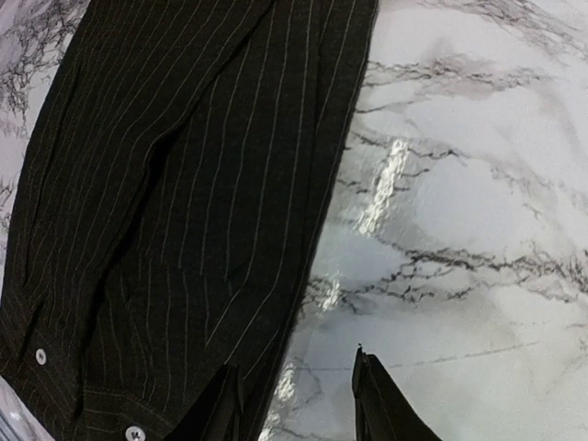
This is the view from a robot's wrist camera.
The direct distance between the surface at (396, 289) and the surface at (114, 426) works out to 17cm.
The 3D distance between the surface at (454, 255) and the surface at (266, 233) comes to 8cm.
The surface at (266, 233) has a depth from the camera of 13cm.
